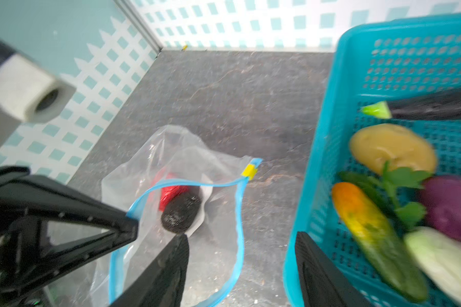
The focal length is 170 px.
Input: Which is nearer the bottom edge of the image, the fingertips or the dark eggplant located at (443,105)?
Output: the fingertips
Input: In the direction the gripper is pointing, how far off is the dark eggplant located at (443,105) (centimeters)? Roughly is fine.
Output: ~17 centimeters
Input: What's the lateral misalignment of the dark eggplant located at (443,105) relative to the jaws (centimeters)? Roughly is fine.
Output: 28 centimeters right
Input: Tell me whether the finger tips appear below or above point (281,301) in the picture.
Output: above
